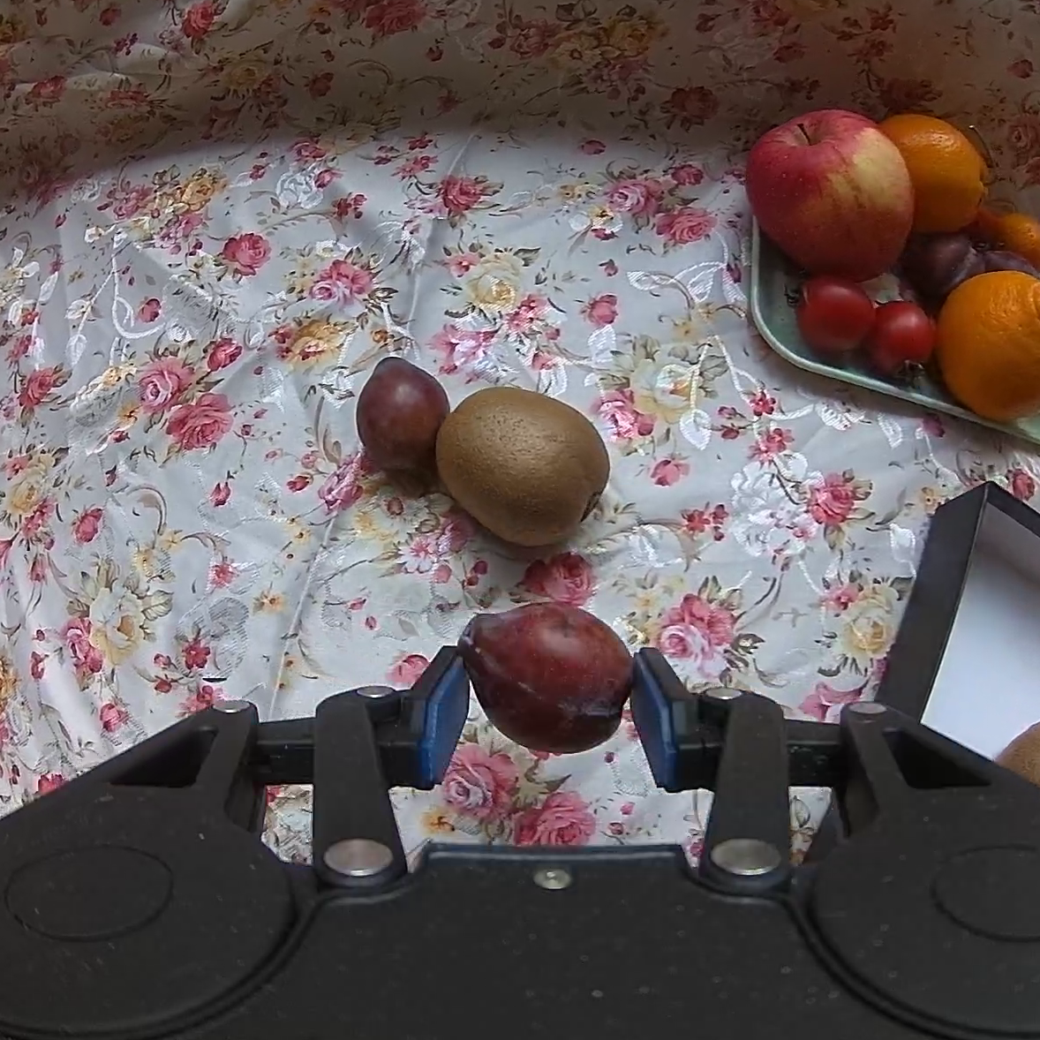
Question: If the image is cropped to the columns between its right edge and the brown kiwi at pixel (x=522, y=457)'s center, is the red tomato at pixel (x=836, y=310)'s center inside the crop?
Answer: yes

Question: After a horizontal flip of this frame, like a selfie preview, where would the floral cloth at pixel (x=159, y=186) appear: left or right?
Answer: right

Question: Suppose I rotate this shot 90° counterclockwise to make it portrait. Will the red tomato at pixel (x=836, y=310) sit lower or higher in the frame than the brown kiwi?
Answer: higher

